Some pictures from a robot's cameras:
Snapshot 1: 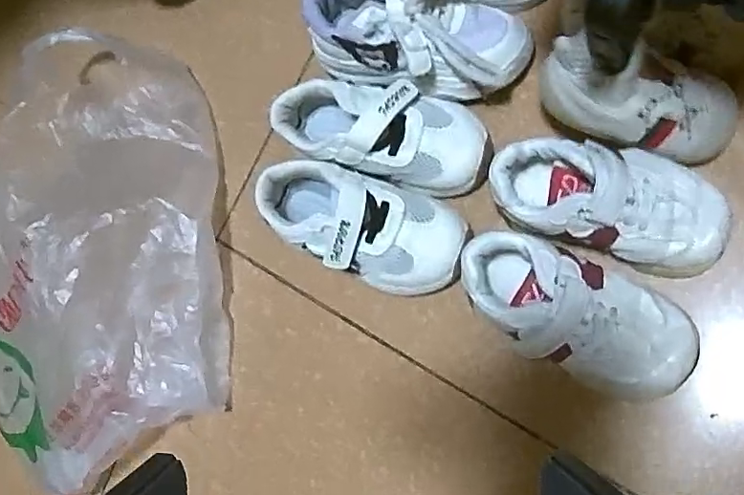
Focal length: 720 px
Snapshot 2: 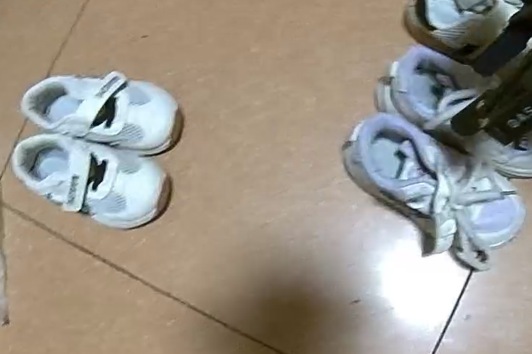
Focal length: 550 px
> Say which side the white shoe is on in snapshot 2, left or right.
left
